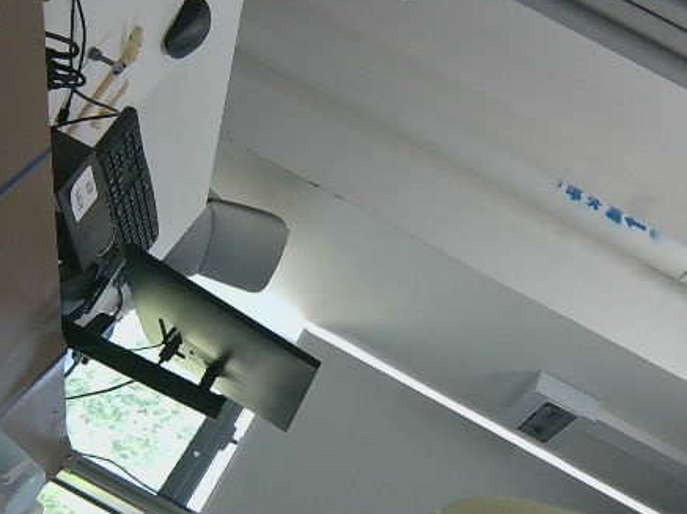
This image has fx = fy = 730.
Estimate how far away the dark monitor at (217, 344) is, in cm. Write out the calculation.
True size ≈ 31.2 cm
Edges: (131, 291), (302, 397)
Size in pixels = √((302 − 131)² + (397 − 291)²) = 201 px
Distance = focal length × true size / size in pixels = 730 × 31.2 / 201 = 113.3 cm
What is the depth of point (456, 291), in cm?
249.5
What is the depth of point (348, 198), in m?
2.397
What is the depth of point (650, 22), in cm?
41.9
